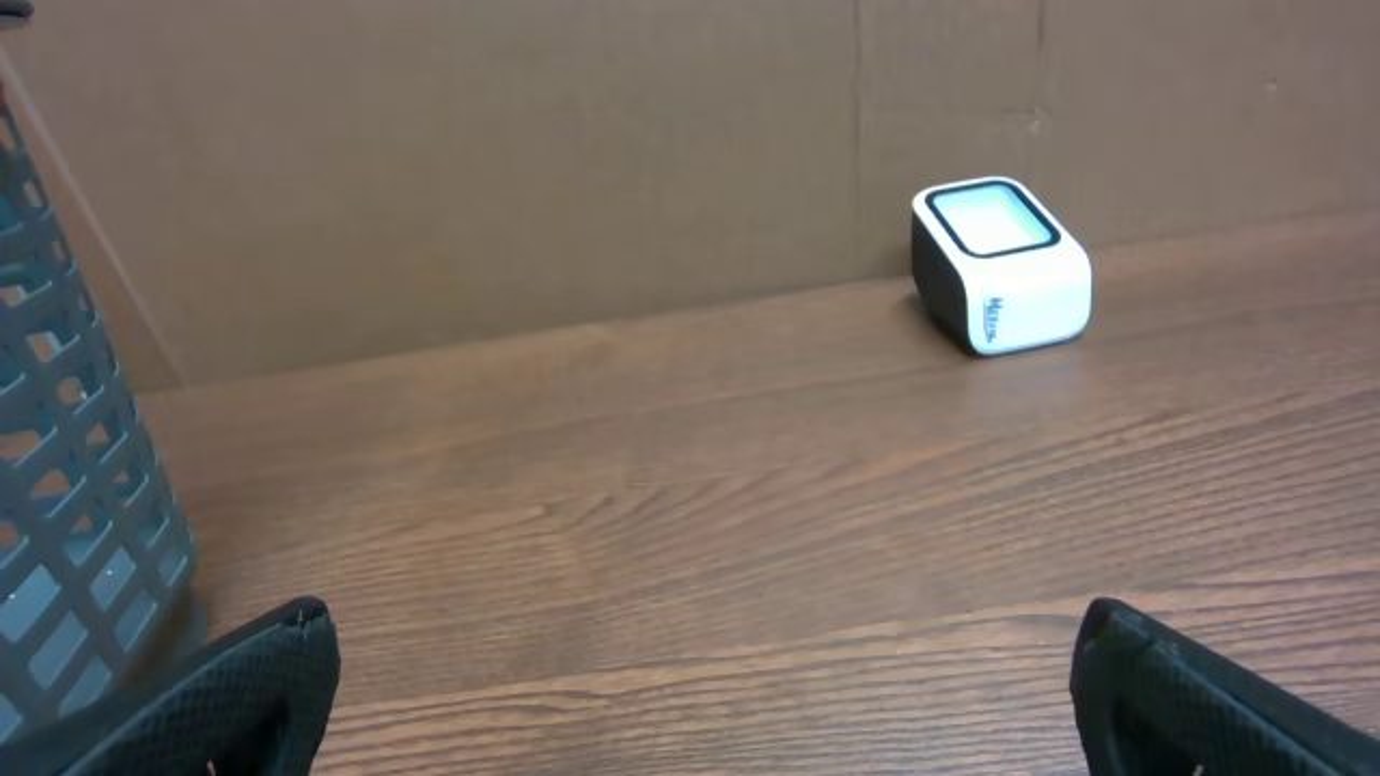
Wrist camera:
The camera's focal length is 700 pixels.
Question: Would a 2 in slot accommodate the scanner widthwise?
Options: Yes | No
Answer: No

